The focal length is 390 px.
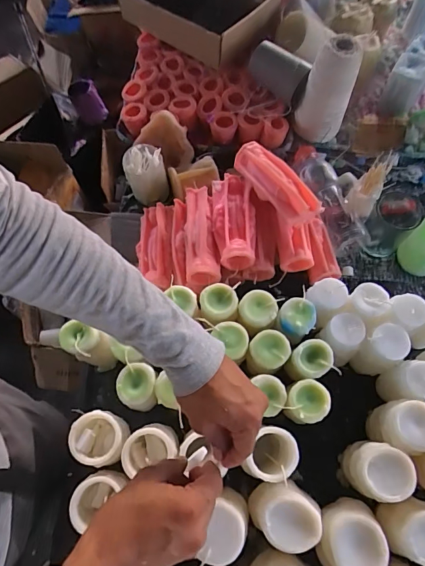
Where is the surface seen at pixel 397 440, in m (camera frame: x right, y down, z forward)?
(0.223, 0.189, 0.469)

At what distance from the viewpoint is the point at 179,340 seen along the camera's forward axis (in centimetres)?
37.3

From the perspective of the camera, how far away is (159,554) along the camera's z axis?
32.4 centimetres

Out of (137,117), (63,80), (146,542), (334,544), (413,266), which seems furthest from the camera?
(63,80)

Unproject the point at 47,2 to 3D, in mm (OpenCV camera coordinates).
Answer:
(-616, -1051, 1454)

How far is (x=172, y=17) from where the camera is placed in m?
0.700

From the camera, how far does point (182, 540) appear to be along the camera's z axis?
0.325 metres

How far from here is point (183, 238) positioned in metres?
0.611

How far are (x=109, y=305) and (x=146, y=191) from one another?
364 mm

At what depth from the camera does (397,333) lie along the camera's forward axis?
50.8cm

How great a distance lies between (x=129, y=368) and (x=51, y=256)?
0.203 metres

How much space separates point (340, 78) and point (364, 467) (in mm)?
579

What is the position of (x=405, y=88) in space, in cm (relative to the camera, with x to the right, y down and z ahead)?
(37.2, -37.6, 75.0)

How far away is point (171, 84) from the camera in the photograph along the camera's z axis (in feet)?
2.492

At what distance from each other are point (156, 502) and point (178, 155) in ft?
1.876

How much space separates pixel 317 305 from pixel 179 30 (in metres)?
0.573

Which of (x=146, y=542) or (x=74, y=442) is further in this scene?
(x=74, y=442)

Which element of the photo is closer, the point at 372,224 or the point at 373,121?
the point at 372,224

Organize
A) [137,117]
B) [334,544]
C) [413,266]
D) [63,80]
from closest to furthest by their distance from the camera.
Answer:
[334,544] → [413,266] → [137,117] → [63,80]

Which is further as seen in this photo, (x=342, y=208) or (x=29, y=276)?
(x=342, y=208)

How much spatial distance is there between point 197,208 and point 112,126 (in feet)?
2.525

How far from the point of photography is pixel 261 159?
0.604 metres

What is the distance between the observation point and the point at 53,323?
95.4 centimetres
